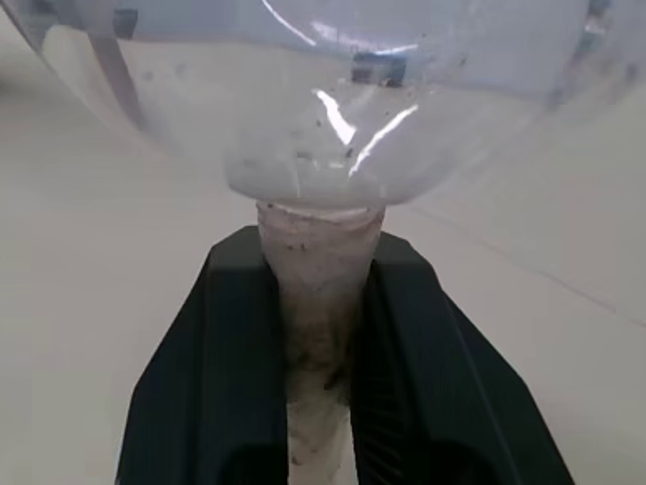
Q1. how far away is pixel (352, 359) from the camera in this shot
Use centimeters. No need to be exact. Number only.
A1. 8

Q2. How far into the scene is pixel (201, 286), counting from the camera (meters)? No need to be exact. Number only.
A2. 0.07

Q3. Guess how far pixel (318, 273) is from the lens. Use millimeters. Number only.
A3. 73

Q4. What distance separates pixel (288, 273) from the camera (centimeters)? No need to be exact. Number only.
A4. 7

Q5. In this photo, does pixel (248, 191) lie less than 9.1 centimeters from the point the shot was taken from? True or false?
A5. true

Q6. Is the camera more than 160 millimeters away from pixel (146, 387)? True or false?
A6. false

